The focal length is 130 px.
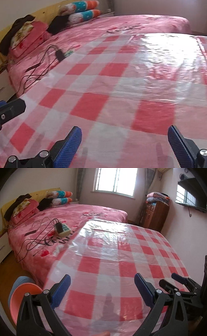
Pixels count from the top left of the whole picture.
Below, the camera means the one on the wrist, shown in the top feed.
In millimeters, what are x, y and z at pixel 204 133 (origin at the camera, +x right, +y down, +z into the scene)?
(128, 63, 114)

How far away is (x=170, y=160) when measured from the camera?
4.25 inches

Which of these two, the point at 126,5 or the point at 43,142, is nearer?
the point at 43,142

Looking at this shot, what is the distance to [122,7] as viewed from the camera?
261.6 cm

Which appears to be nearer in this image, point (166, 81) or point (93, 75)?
point (166, 81)

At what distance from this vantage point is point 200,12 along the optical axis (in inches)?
60.74

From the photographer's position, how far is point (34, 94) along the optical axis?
29.3 centimetres

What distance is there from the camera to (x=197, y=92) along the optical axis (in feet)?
0.56

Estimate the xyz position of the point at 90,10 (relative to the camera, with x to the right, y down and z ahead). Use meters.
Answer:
(-0.293, -1.350, 2.040)

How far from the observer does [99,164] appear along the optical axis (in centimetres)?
13.2

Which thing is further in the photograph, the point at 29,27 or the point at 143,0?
the point at 143,0

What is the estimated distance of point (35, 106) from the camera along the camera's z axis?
0.878 ft

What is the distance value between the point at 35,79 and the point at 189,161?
74.3 cm

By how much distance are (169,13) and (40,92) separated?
2650 mm

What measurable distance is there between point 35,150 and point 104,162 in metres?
0.12

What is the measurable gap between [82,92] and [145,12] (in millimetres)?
2765

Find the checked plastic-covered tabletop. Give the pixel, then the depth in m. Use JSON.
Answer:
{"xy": [145, 86], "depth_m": 0.220}

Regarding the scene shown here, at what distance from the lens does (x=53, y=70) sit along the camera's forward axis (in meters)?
0.36
